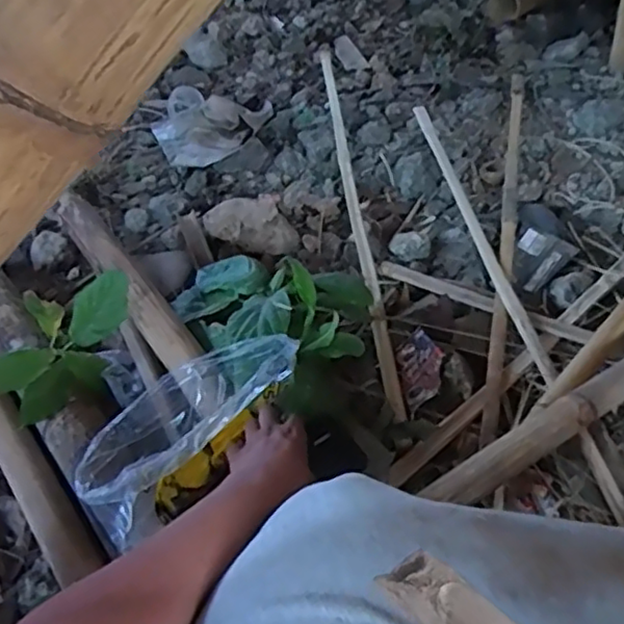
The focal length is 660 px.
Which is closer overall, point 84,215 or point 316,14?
point 84,215

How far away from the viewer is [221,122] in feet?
4.348

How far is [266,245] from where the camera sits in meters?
1.113

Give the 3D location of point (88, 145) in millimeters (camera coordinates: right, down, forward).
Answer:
(-60, -45, 177)

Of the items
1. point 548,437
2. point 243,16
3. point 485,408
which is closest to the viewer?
point 548,437

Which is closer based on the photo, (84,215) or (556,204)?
(84,215)

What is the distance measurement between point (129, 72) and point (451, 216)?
1.036 meters

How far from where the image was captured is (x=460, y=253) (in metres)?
1.104

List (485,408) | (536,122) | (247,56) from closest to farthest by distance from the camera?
(485,408) < (536,122) < (247,56)

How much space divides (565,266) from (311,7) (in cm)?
115.8

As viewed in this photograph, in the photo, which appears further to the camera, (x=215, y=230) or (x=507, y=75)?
(x=507, y=75)

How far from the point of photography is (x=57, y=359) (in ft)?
2.746

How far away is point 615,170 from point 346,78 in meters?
0.631

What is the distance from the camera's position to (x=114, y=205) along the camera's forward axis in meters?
1.245

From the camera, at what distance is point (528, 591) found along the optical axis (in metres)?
0.512

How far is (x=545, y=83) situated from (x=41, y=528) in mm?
1242

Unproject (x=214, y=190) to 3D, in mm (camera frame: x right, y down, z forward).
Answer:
(-179, -224, 1218)

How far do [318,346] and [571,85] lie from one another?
928mm

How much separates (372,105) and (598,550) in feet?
3.460

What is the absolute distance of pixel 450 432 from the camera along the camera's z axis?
0.843 metres

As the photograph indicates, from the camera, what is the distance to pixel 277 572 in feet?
1.502

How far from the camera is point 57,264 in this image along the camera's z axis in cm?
112.8

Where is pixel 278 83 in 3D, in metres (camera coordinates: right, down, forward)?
(-0.078, -0.527, 1.522)
